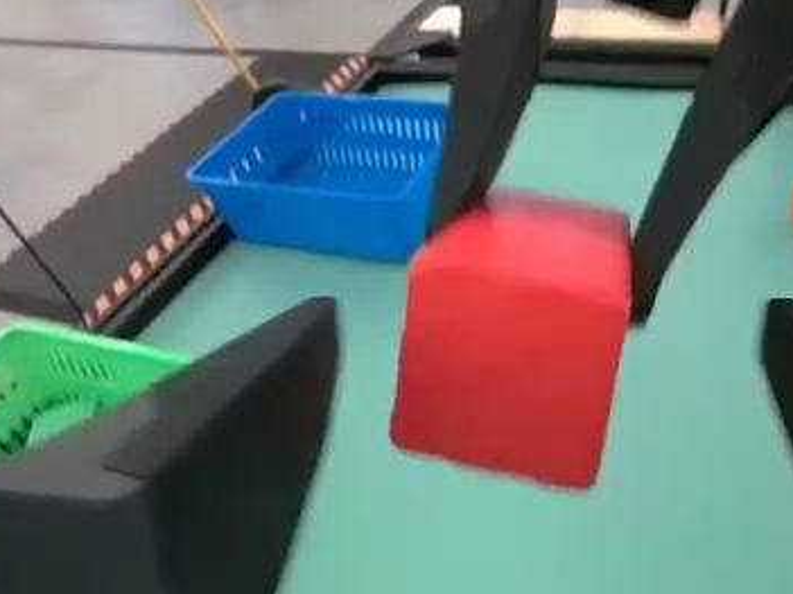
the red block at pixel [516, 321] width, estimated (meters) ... 0.034
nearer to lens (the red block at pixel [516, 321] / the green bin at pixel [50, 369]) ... red block
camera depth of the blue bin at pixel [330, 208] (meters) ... 0.431
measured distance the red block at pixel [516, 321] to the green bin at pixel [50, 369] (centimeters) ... 33.8
